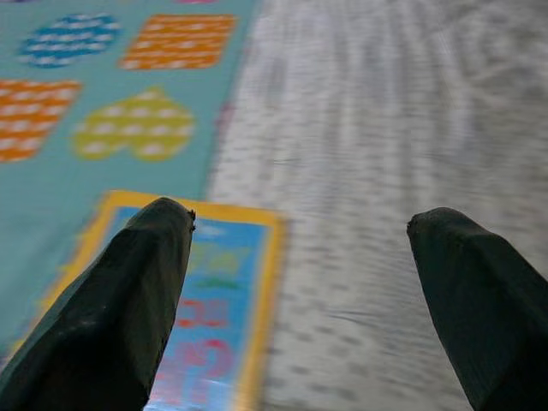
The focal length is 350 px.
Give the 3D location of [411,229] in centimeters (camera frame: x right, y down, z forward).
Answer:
(4.0, 0.7, 10.2)

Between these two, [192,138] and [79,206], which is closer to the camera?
[79,206]

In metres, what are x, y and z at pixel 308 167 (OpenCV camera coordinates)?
(0.034, -0.038, 0.350)

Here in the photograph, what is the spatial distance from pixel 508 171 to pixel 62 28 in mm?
626

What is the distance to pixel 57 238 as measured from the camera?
0.302 metres

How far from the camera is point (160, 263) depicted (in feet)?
0.244

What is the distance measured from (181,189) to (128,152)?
0.083 meters

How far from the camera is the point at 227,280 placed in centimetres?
27.2

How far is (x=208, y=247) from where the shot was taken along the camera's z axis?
0.290 m

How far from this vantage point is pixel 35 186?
0.345 meters

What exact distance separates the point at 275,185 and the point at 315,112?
113 millimetres

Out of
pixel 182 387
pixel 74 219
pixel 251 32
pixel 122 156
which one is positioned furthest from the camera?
pixel 251 32

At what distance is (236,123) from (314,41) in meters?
0.192

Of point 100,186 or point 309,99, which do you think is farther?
point 309,99

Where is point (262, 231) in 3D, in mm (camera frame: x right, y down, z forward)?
(-10, 22, 298)

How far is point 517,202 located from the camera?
0.315 meters

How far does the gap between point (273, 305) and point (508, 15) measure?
54.0cm

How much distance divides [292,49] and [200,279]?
0.348 metres

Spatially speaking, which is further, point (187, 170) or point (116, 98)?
point (116, 98)

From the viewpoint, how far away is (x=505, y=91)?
15.98 inches

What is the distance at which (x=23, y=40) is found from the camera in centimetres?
51.4

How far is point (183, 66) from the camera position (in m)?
0.460

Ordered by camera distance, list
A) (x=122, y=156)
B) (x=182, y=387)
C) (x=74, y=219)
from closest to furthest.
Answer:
1. (x=182, y=387)
2. (x=74, y=219)
3. (x=122, y=156)
